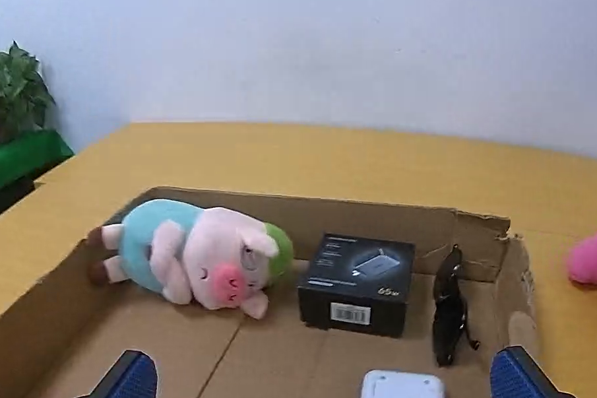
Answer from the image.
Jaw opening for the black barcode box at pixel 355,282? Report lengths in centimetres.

Probably around 9.8 cm.

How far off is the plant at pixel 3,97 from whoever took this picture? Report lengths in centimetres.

I'd estimate 86.5 cm.

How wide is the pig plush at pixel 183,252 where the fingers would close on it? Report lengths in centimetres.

Around 9.8 cm, I'd say.

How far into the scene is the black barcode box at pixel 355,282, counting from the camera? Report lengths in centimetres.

About 36.6 cm from the camera.

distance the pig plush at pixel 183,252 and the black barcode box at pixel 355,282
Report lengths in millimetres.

Somewhere around 165 mm.

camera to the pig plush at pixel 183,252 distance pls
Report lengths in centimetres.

Around 37.1 cm.

